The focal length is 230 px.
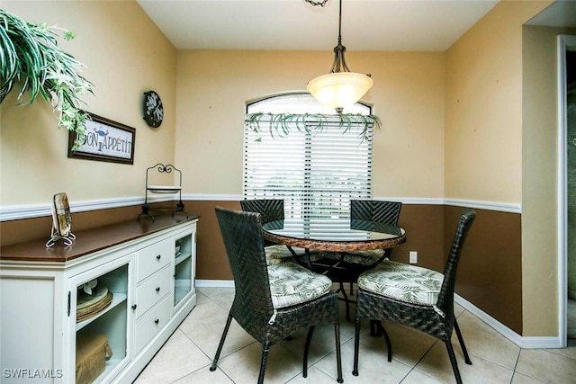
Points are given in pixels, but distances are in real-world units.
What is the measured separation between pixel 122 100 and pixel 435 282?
2622mm

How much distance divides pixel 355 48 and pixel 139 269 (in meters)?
2.98

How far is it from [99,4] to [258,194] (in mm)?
2021

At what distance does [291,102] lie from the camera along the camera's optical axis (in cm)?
287

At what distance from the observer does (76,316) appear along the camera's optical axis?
1.06 m

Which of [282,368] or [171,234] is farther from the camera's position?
[171,234]

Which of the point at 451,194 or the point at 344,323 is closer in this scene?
the point at 344,323

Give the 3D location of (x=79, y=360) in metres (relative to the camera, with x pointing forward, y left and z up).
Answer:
(1.06, 0.94, -0.76)

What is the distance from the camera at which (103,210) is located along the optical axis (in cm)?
170

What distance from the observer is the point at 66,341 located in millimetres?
961

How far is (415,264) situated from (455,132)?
5.01ft

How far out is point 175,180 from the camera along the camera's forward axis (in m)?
2.75

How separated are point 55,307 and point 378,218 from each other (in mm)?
2337

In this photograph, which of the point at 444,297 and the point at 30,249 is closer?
the point at 30,249

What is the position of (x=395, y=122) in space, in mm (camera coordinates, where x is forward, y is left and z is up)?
(2740, -1254, 808)

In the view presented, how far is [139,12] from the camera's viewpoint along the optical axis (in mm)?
2084

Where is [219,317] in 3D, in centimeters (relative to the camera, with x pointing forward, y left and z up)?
(208, 61, -111)

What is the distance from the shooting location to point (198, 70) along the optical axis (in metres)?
2.76

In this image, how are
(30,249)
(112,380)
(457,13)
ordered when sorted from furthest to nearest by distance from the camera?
1. (457,13)
2. (112,380)
3. (30,249)

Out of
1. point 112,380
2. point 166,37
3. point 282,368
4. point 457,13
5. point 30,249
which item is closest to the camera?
point 30,249

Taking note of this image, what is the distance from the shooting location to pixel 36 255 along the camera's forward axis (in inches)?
37.2

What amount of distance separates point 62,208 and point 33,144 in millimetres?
398

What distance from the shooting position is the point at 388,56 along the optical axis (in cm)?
273
